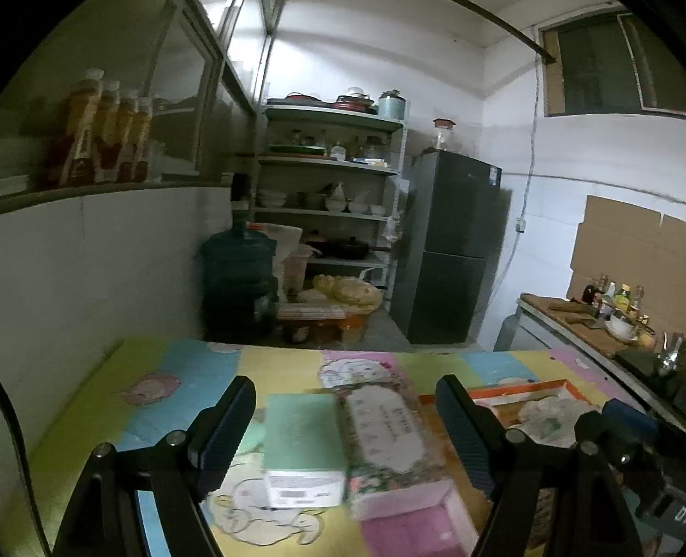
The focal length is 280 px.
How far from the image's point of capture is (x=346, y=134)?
6.704ft

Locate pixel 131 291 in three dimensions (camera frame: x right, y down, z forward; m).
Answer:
(-0.415, 0.016, 0.443)

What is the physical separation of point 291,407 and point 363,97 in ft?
6.763

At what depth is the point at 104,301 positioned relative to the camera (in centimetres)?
34.7

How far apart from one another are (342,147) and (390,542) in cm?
228.0

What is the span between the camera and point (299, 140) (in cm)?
197.9

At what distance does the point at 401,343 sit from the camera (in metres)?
1.061

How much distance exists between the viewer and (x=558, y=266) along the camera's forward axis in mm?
1440

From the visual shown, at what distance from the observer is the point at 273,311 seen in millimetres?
987

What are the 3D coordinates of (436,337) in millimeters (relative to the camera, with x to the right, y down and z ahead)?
(750, 468, 2143)

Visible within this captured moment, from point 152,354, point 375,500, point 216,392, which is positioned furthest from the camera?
point 152,354

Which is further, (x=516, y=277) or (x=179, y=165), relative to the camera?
(x=516, y=277)

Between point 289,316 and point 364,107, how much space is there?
1.605 meters

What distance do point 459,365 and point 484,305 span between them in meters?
2.002

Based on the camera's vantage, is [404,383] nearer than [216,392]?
No

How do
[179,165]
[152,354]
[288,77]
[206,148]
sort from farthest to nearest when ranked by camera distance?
[288,77], [206,148], [179,165], [152,354]

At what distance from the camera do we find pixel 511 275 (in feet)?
6.232

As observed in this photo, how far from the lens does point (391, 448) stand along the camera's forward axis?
19.8 centimetres

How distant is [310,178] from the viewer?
2025mm

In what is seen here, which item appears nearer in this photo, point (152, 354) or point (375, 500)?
point (375, 500)

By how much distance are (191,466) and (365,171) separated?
2.111 meters

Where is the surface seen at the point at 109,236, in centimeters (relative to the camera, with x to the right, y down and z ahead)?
(-39.2, -8.2, 35.3)

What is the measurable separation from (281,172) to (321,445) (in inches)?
80.92
